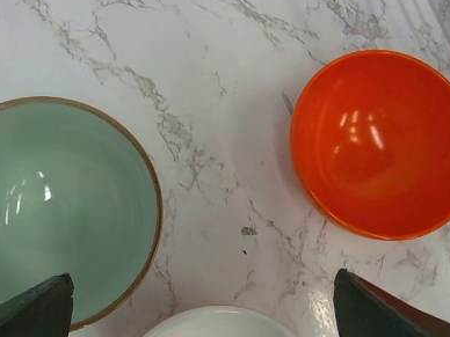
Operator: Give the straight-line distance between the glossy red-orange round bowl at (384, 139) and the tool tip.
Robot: about 19.7 centimeters
